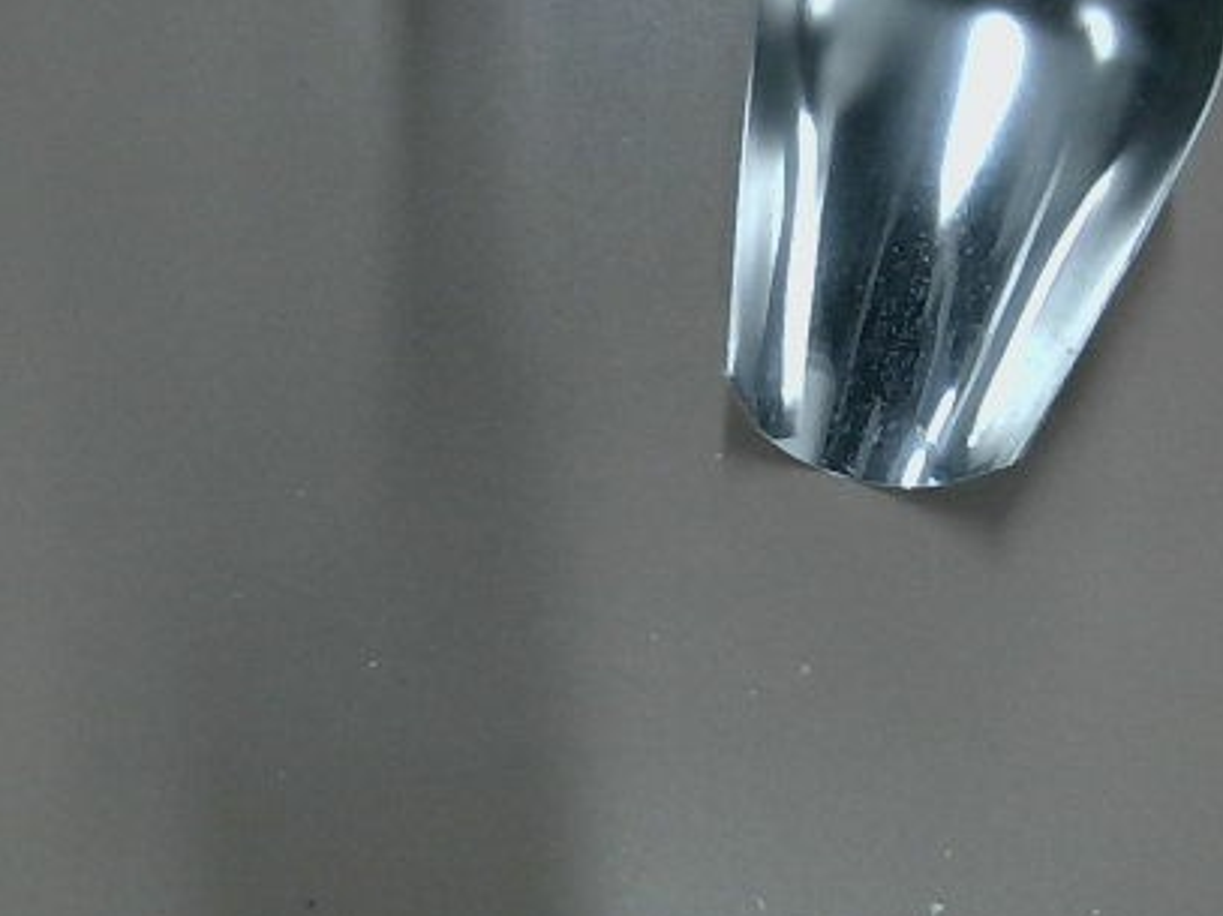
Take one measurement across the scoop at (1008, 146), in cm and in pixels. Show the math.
True span ≈ 9.4 cm
Opposite edges: (750, 109), (1178, 171)
Apparent span = √((1178 - 750)² + (171 - 109)²) = 432 px
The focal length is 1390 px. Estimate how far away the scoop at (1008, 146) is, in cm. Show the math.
Distance from the camera = focal length · true span / apparent span = 1390 · 9.4 / 432 = 30.2 cm
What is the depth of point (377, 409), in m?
0.33
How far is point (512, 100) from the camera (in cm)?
33.1
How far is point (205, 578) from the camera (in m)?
0.33
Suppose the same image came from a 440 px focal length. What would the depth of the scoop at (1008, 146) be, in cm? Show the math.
Distance from the camera = focal length · true span / apparent span = 440 · 9.4 / 432 = 9.6 cm
